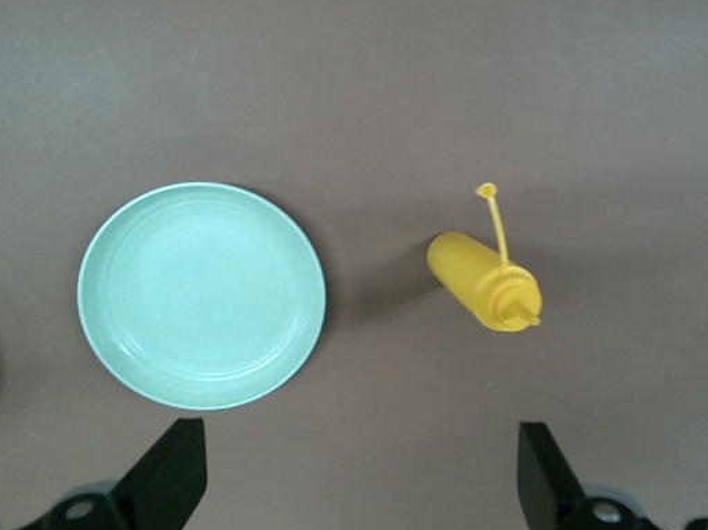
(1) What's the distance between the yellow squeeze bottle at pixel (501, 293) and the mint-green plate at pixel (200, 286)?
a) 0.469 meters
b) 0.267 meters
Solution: b) 0.267 meters
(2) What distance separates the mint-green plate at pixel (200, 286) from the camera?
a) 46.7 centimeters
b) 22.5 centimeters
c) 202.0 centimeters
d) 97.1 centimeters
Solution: a) 46.7 centimeters
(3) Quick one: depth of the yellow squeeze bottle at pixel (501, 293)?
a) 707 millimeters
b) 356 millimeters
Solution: b) 356 millimeters
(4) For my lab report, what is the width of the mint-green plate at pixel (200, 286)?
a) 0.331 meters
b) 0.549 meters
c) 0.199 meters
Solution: c) 0.199 meters
